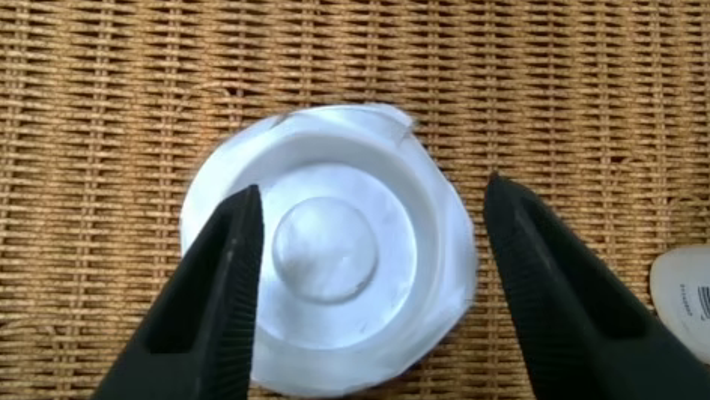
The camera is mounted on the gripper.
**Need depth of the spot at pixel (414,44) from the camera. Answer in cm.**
22 cm

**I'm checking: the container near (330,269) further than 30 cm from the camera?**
no

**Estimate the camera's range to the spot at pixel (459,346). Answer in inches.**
8 in

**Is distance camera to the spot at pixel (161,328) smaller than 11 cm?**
yes

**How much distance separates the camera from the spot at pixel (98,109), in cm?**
19 cm

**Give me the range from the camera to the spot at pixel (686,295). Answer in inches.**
8 in

